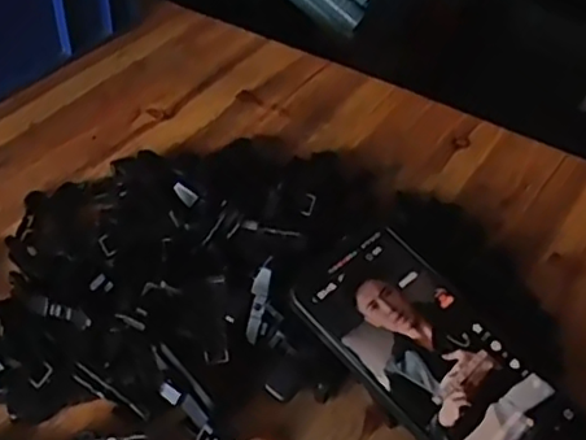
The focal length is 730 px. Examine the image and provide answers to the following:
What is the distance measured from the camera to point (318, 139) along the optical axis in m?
0.568

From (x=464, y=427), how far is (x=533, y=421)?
0.039 metres

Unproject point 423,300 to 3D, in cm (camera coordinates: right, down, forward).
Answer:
(7.2, 4.5, 40.4)

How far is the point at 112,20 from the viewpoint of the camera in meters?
0.650

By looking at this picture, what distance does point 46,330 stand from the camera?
40.0 centimetres

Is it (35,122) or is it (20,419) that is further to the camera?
(35,122)

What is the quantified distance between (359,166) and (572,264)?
162 mm

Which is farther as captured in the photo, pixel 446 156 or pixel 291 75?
pixel 291 75

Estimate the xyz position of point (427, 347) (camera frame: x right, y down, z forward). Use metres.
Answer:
(0.072, 0.068, 0.388)

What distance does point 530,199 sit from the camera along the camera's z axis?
532mm

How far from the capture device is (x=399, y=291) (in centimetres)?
40.3

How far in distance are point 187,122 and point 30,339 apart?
231mm

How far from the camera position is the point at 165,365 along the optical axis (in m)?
0.389

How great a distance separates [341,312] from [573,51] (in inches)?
38.82

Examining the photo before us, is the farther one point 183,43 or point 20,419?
point 183,43

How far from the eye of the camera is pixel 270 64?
0.635 metres

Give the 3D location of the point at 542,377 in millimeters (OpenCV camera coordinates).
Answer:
(135, 85, 395)

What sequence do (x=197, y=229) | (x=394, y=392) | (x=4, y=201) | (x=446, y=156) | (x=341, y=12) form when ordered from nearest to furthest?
(x=394, y=392)
(x=197, y=229)
(x=4, y=201)
(x=446, y=156)
(x=341, y=12)

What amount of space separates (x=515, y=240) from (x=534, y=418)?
0.489 feet

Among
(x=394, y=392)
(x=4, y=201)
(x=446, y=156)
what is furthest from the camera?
(x=446, y=156)

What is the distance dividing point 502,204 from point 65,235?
11.92 inches

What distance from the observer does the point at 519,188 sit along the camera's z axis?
53.5 cm

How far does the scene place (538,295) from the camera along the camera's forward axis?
1.482 ft
